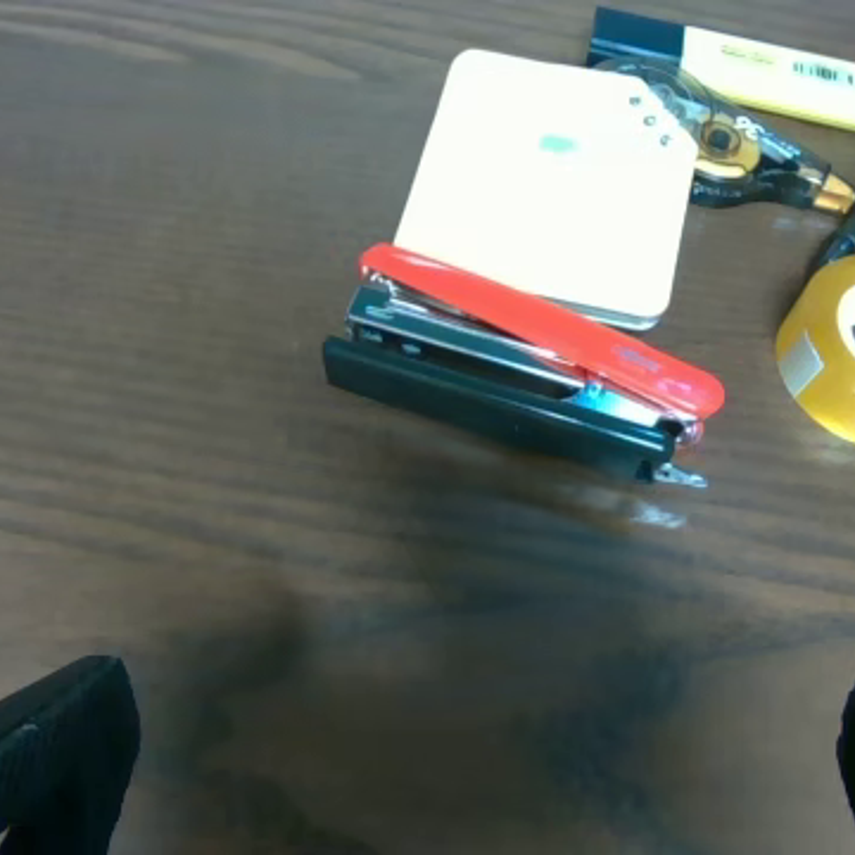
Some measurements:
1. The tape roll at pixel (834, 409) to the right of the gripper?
Yes
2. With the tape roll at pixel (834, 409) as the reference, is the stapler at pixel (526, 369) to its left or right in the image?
Left
